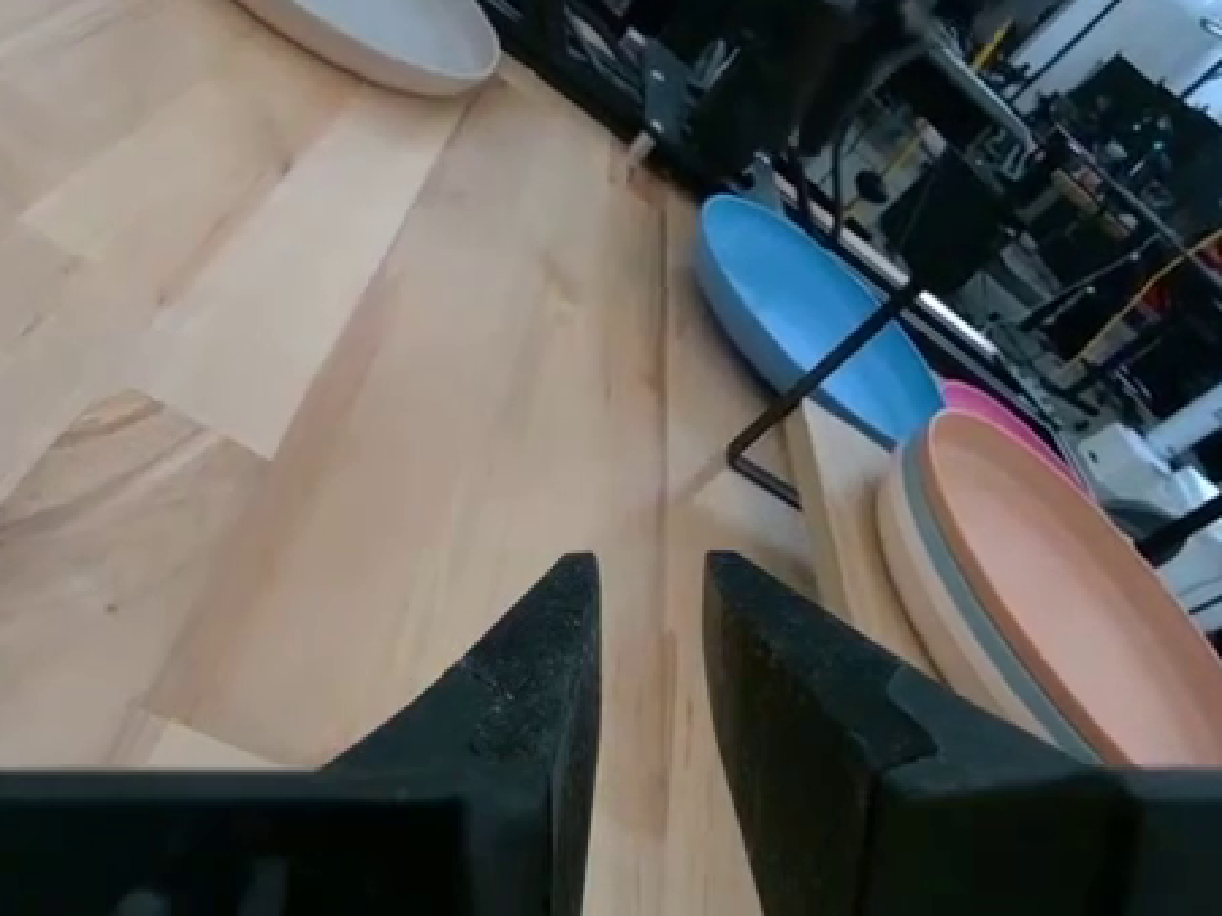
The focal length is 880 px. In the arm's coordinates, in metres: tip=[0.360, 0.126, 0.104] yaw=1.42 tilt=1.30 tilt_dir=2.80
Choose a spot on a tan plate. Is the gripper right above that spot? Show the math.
Tan plate: at (1104, 635)
Where the gripper would land: (287, 909)
Offset right in the picture ≈ 0.276 m
Offset up in the picture ≈ 0.143 m
Picture right, in the arm's axes = (cos(yaw), sin(yaw)) = (cos(1.42), sin(1.42)) = (0.150, 0.989)
Picture up, in the arm's axes = (-sin(yaw), cos(yaw)) = (-0.989, 0.150)
Move = offset right · picture right + offset up · picture up = 0.276 · (0.150, 0.989) + 0.143 · (-0.989, 0.150) = (-0.100, 0.294) m
Goal = tip + move = (0.360, 0.126) + (-0.100, 0.294) = (0.260, 0.420) m
Distance to move = √((-0.100)² + 0.294²) = 0.311 m
Lined up (within 0.02 m)? 0.311 ≥ 0.02, so no
